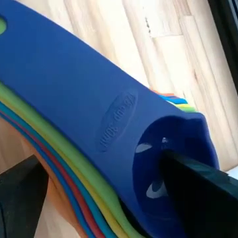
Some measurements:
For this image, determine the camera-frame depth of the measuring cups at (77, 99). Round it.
approx. 0.08 metres
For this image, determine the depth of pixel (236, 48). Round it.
approx. 0.27 metres
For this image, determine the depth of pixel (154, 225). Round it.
approx. 0.09 metres
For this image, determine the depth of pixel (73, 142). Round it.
approx. 0.07 metres
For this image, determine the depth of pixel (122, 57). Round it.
approx. 0.18 metres
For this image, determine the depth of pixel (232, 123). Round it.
approx. 0.25 metres
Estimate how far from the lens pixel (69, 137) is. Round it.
approx. 0.07 metres
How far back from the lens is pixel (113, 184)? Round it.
approx. 0.07 metres
